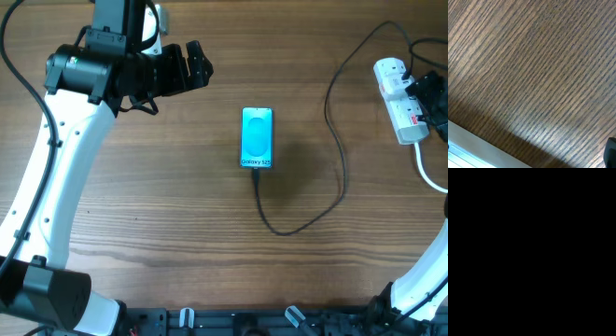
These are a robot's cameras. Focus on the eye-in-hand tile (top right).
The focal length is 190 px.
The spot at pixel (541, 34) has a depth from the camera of 106 millimeters.
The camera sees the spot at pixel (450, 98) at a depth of 117 millimeters.
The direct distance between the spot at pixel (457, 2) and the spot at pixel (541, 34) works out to 54 millimeters.
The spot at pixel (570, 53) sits 106 millimeters from the camera.
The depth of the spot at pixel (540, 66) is 108 millimeters.
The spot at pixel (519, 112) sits 114 millimeters from the camera.
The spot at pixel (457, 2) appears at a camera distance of 108 millimeters.
